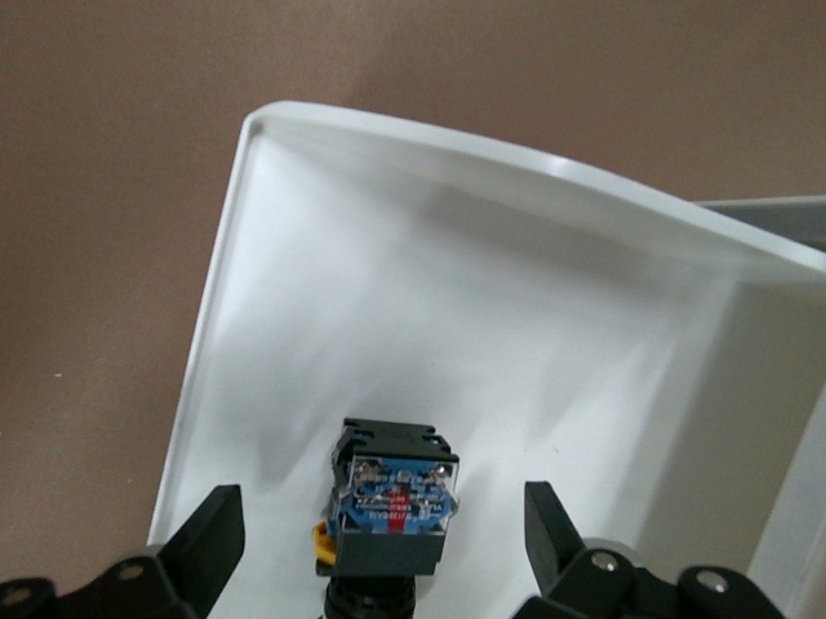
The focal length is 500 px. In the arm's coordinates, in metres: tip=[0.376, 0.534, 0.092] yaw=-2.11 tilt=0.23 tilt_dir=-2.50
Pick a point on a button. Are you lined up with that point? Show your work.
Button: pixel (391, 499)
Going straight down, the gripper lands at: (383, 493)
Offset right in the image ≈ 0.001 m
Offset up in the image ≈ 0.004 m
Image right, in the arm's axes = (cos(yaw), sin(yaw)) = (cos(-2.11), sin(-2.11)) = (-0.513, -0.858)
Image up, in the arm's axes = (-sin(yaw), cos(yaw)) = (0.858, -0.513)
Move = offset right · image right + offset up · image up = 0.001 · (-0.513, -0.858) + 0.004 · (0.858, -0.513) = (0.003, -0.003) m
New position = tip + move = (0.376, 0.534) + (0.003, -0.003) = (0.379, 0.531) m
Length of the move = √(0.003² + (-0.003)²) = 0.004 m
Lined up (within 0.02 m)? 0.004 < 0.02, so yes
